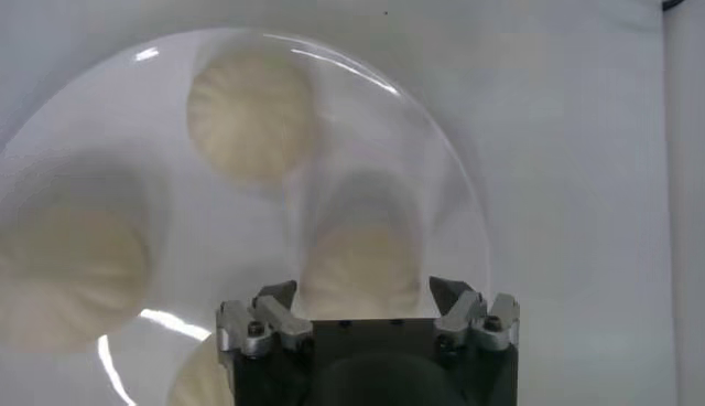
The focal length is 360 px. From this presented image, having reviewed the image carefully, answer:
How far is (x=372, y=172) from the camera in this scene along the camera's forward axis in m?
0.254

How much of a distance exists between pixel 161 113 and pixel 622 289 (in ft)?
1.194

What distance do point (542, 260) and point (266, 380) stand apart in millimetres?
230

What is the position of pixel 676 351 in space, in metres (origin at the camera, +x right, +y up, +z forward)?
(0.260, -0.114, 0.291)

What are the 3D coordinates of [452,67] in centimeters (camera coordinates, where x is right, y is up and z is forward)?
(7.4, 10.8, 27.7)

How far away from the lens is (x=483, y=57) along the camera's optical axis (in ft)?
0.923

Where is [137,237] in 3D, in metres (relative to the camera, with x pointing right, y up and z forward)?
(-0.136, -0.018, 0.225)

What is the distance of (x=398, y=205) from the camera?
256mm

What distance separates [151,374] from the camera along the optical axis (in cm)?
23.0

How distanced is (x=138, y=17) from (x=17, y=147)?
4.46 inches

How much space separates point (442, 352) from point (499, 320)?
0.033m

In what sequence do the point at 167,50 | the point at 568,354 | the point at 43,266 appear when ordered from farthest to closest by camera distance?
the point at 568,354 > the point at 167,50 > the point at 43,266

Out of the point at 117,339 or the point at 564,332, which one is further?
the point at 564,332

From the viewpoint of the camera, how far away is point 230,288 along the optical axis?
0.241 m

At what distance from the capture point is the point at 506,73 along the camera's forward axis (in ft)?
0.930

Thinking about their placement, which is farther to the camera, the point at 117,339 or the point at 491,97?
the point at 491,97

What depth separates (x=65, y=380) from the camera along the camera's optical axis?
0.219 metres

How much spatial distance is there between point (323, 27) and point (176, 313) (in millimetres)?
223

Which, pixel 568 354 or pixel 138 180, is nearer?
pixel 138 180

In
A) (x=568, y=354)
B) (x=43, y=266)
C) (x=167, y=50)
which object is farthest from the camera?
(x=568, y=354)

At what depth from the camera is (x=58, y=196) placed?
0.215 m

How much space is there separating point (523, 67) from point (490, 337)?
227 millimetres

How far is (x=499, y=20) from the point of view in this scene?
285mm
